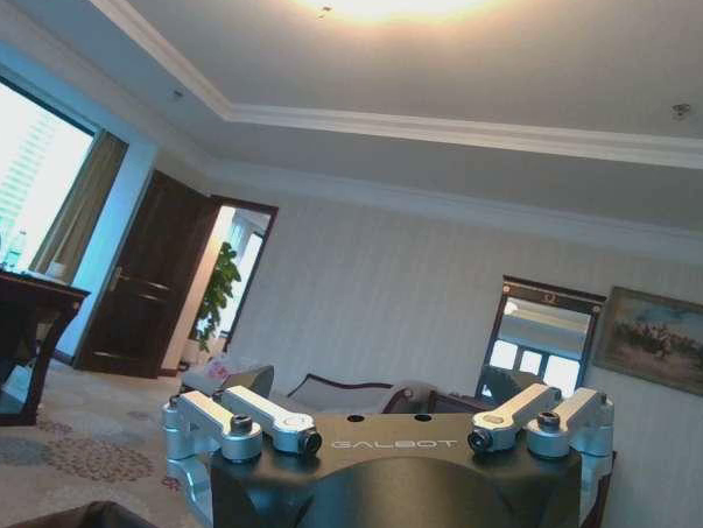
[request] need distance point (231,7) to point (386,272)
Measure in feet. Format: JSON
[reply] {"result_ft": 7.6}
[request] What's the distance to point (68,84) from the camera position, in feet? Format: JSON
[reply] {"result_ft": 11.8}
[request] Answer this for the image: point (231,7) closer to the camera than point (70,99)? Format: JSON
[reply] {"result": true}
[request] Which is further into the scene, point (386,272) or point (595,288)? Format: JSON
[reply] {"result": "point (386,272)"}
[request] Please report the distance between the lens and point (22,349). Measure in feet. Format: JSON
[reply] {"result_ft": 8.8}
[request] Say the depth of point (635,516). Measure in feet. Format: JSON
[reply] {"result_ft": 9.5}
